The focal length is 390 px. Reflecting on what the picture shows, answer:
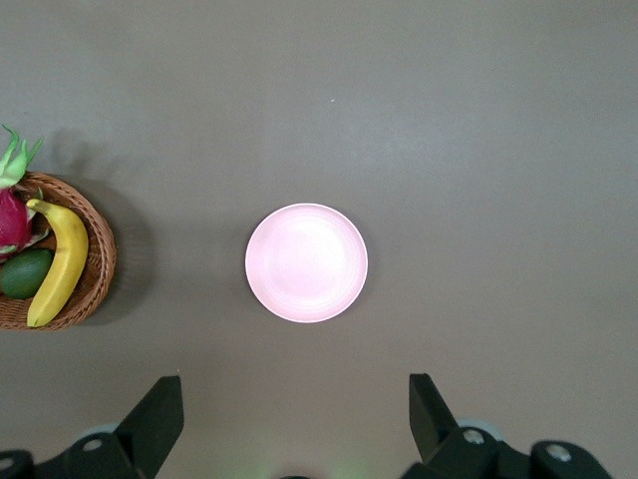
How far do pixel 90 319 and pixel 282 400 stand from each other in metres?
0.363

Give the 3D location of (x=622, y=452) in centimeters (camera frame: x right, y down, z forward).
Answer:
(55.2, 38.7, 70.3)

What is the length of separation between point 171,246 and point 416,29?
1.706ft

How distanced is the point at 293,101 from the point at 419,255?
0.322 metres

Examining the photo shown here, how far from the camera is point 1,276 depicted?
57.0 centimetres

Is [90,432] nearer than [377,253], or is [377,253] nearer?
[377,253]

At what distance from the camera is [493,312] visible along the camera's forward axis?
66.1 cm

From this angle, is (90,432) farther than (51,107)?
Yes

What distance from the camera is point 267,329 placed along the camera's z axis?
2.179 ft

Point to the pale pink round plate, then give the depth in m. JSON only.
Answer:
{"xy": [307, 262], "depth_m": 0.639}

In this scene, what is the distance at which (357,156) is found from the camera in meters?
0.618

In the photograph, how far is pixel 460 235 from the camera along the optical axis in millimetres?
639

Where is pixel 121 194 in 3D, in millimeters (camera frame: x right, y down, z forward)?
(-327, -77, 627)

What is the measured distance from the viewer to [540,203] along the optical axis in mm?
631

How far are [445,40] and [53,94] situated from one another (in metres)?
0.618

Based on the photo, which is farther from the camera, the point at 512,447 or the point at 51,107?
the point at 512,447

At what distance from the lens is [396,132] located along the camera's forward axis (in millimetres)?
612

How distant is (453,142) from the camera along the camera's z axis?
2.019 feet
